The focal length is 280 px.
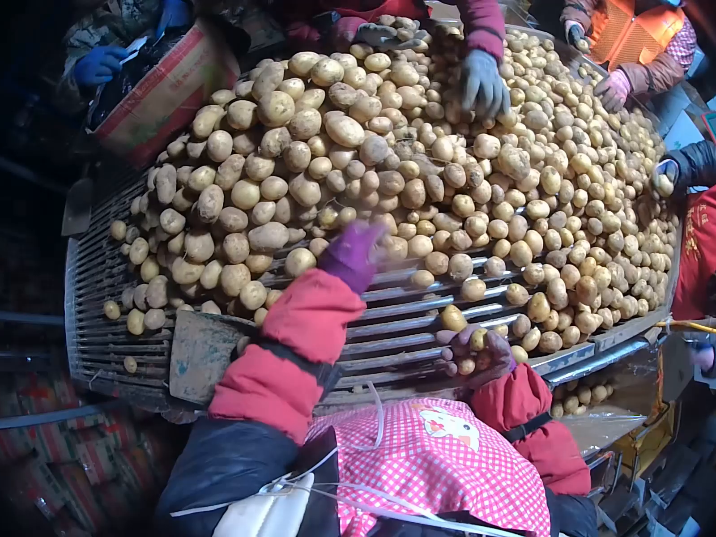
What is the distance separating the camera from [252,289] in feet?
1.54

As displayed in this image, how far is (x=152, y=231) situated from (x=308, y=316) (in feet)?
1.67

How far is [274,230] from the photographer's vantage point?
18.99 inches

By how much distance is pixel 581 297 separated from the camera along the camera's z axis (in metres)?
0.39

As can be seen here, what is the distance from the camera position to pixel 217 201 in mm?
428

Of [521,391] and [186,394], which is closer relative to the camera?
[521,391]

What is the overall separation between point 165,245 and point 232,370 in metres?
0.43

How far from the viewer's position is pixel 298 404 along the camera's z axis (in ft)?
1.05

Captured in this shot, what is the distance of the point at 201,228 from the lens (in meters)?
0.48

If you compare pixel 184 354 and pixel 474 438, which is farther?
pixel 184 354

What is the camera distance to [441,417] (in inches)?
10.11

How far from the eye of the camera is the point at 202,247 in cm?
47.3

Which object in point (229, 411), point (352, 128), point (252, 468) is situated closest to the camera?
point (252, 468)

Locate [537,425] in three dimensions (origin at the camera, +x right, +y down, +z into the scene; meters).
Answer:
(0.255, 0.223, 0.284)

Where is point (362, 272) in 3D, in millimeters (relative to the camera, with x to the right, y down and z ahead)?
(6, 5, 399)

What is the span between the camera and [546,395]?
1.007 feet

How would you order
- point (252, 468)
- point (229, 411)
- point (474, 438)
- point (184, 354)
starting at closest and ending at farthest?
1. point (252, 468)
2. point (474, 438)
3. point (229, 411)
4. point (184, 354)

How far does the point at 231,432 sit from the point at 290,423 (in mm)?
84

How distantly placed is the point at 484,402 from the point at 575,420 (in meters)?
0.50

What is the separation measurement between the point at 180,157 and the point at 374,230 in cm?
48.3

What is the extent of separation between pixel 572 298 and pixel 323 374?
1.614 feet

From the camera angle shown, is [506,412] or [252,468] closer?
[252,468]

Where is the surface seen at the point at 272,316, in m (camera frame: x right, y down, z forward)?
(-0.113, 0.063, 0.352)
